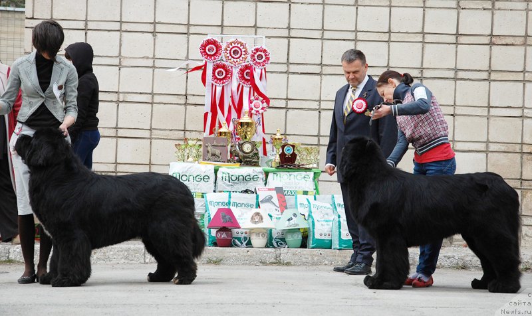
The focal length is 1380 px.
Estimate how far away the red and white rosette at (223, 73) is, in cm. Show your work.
Edges: (221, 61), (221, 85)
Real size ≈ 25.8 cm
Size in pixels = 85 - 61 = 24 px
Depth = focal length · real size / size in pixels = 1380 · 25.8 / 24 = 1483.5 cm
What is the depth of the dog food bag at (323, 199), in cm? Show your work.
Edges: (315, 199), (332, 199)
Real size ≈ 16.2 cm
Size in pixels = 332 - 315 = 17 px
Depth = focal length · real size / size in pixels = 1380 · 16.2 / 17 = 1315.1 cm
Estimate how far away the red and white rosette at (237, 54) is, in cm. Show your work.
Edges: (235, 38), (235, 66)
Real size ≈ 29.0 cm
Size in pixels = 66 - 38 = 28 px
Depth = focal length · real size / size in pixels = 1380 · 29.0 / 28 = 1429.3 cm
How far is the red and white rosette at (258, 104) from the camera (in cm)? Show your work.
Edges: (256, 94), (256, 115)
Real size ≈ 21.5 cm
Size in pixels = 115 - 94 = 21 px
Depth = focal length · real size / size in pixels = 1380 · 21.5 / 21 = 1412.9 cm
